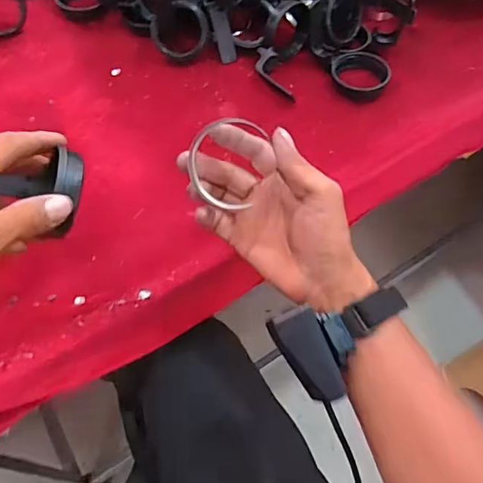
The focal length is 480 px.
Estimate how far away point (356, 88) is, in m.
0.573
